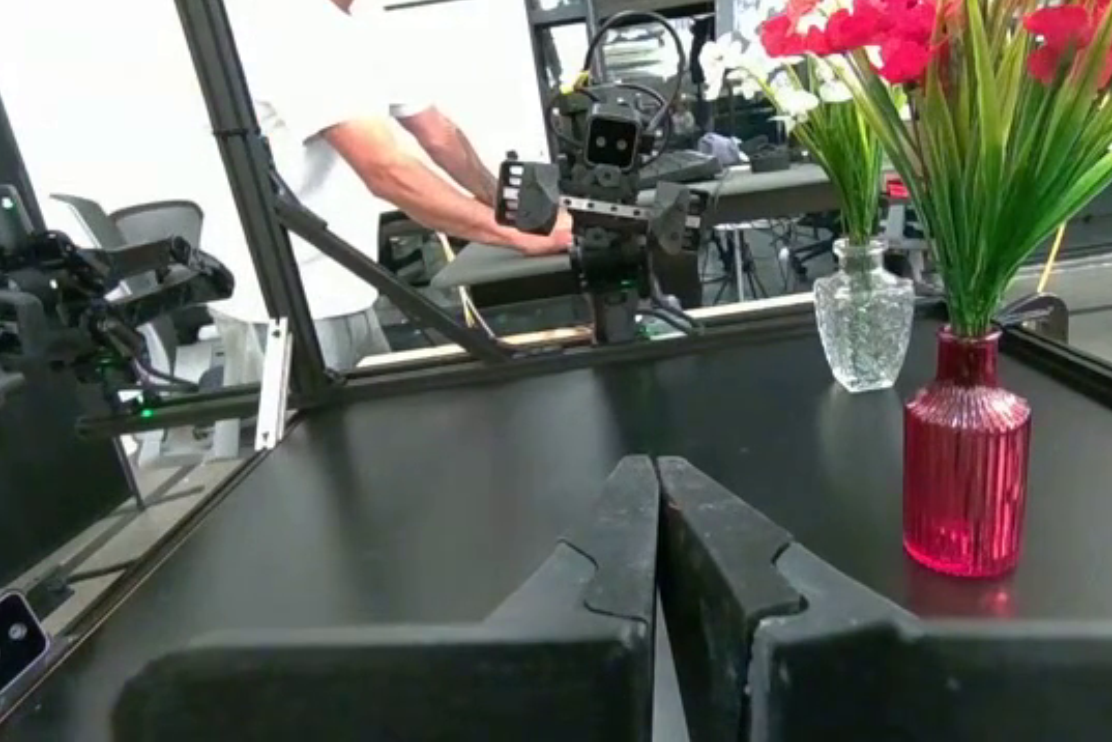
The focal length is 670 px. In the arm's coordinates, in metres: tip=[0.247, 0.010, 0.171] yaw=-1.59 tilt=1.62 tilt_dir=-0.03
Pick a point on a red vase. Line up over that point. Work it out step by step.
Red vase: at (968, 419)
Spot straight below the gripper: below the image
Offset right in the image ≈ 0.159 m
Offset up in the image ≈ 0.207 m
Image right, in the arm's axes = (cos(yaw), sin(yaw)) = (cos(-1.59), sin(-1.59)) = (-0.019, -1.000)
Image up, in the arm's axes = (-sin(yaw), cos(yaw)) = (1.000, -0.019)
Move = offset right · image right + offset up · image up = 0.159 · (-0.019, -1.000) + 0.207 · (1.000, -0.019) = (0.204, -0.163) m
Goal = tip + move = (0.247, 0.010) + (0.204, -0.163) = (0.451, -0.153) m
Distance to move = √(0.204² + (-0.163)²) = 0.261 m
Lined up to begin with (within 0.02 m)? 0.261 ≥ 0.02, so no
